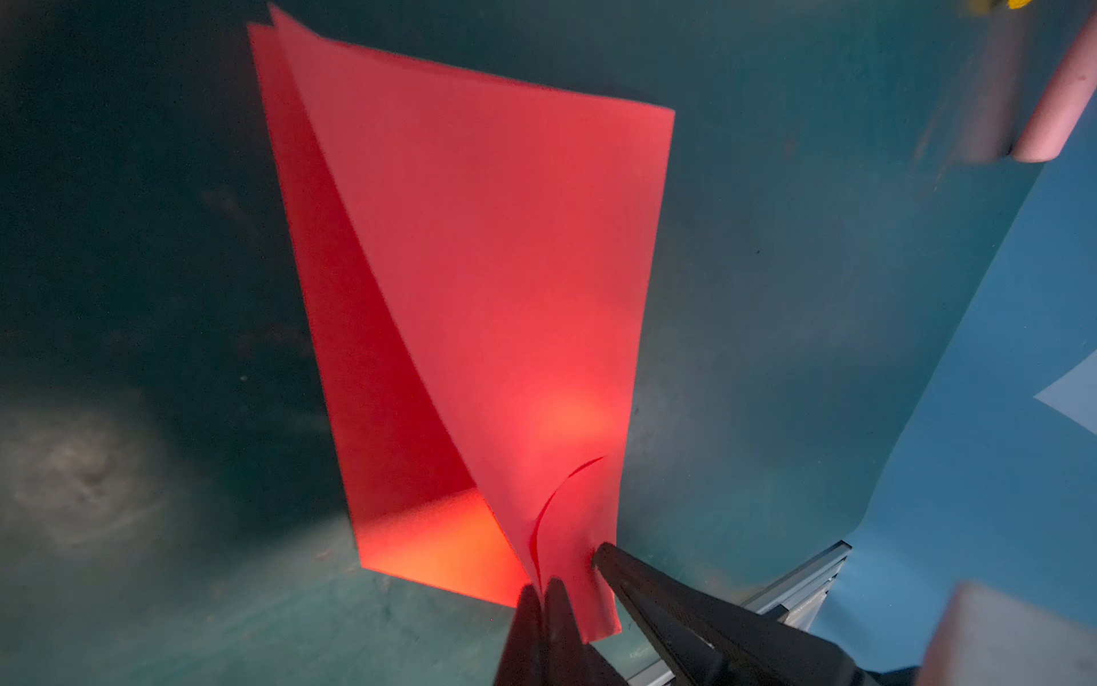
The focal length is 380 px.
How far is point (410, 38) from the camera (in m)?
0.071
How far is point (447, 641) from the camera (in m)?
0.138
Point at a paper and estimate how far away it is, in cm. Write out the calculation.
Pixel: (474, 191)
Opposite edges: (408, 579), (461, 70)
Span in pixels = sqrt((461 - 408)**2 + (579 - 70)**2) = 512 px
True span ~ 12.3 cm
Depth = focal length * true span / span in pixels = 380 * 12.3 / 512 = 9.1 cm
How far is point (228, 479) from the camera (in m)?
0.081
